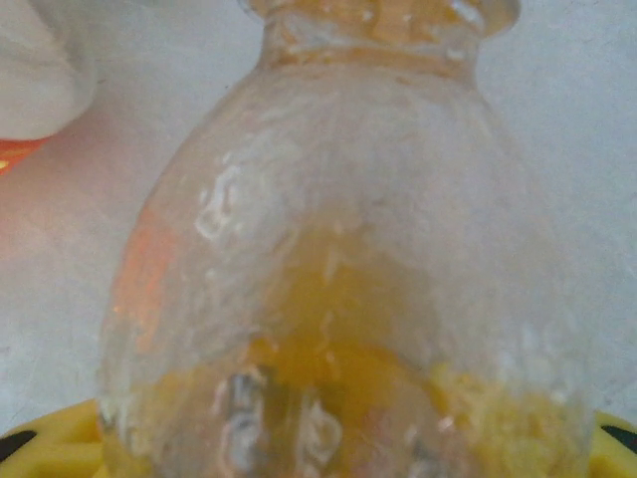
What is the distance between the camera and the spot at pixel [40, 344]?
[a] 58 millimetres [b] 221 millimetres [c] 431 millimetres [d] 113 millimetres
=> d
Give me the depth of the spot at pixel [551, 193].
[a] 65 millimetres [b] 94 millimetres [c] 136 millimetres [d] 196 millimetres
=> b
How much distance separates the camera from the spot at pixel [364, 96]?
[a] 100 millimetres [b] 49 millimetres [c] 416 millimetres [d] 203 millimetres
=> a
